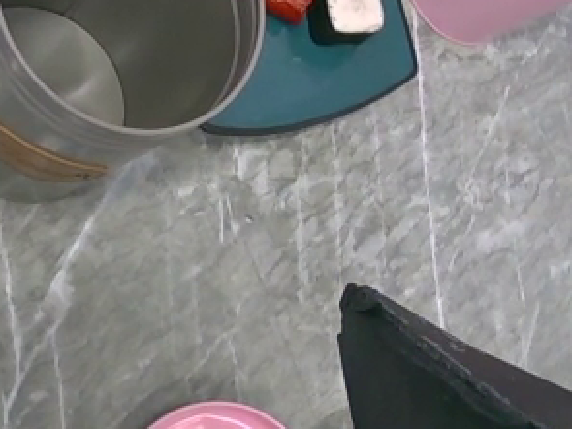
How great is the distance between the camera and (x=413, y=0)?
54.7 cm

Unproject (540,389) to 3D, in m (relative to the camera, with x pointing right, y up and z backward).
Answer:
(0.031, -0.021, -0.100)

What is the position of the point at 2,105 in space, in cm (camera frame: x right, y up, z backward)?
(-10.2, 4.0, -26.3)

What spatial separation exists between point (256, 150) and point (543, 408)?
0.377 m

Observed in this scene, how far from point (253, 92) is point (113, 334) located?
16.0 centimetres

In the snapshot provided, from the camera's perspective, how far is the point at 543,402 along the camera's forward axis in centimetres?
9.5

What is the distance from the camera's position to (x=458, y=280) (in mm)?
535

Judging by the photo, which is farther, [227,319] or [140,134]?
[227,319]

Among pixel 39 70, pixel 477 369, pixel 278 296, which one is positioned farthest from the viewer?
pixel 278 296

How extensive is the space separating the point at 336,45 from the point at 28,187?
0.231m

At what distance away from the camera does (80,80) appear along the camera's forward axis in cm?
39.5

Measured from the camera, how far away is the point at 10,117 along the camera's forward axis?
0.877 feet

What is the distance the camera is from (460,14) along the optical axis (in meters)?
0.535

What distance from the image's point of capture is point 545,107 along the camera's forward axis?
60.5 centimetres

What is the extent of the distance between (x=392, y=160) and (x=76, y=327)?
0.787 feet

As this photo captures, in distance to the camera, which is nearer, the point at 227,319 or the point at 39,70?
the point at 39,70

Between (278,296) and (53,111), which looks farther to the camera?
(278,296)

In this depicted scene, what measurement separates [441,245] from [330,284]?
0.094 meters

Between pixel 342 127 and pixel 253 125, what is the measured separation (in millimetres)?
83

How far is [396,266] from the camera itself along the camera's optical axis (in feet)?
1.665

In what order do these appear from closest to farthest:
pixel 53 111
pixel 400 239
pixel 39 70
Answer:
pixel 53 111 < pixel 39 70 < pixel 400 239

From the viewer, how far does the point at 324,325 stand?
0.471 metres

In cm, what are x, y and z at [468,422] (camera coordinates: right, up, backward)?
(2.1, -2.4, -9.4)
